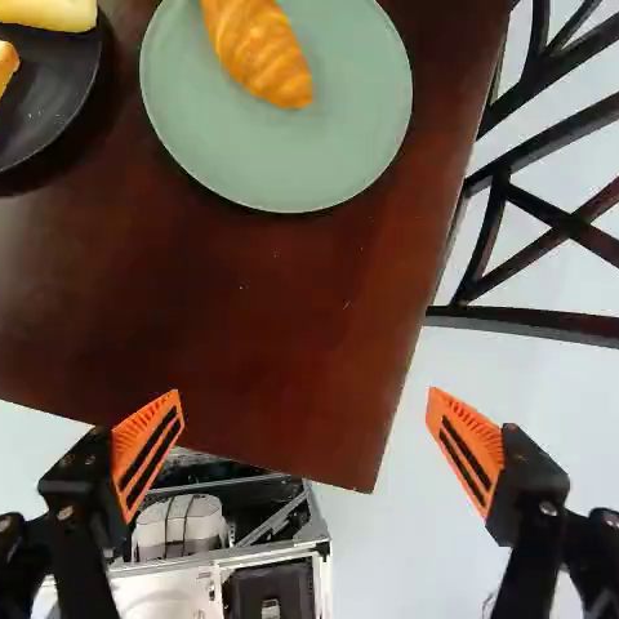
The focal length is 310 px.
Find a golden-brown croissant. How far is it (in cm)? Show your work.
Pixel: (262, 53)
Edge pixels: (221, 65), (296, 36)
Span in the image = √((296 - 221)² + (65 - 36)²) = 80 px
Physical span ≈ 7.2 cm
Depth = focal length × physical span / span in the image = 310 × 7.2 / 80 = 27.9 cm
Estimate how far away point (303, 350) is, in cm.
30.7
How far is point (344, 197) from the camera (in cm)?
29.9
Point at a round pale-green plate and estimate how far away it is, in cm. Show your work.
Pixel: (350, 123)
Edge pixels: (145, 106), (410, 106)
Span in the image = 410 - 145 = 265 px
Physical span ≈ 25.6 cm
Depth = focal length × physical span / span in the image = 310 × 25.6 / 265 = 29.9 cm
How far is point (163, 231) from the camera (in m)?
0.292
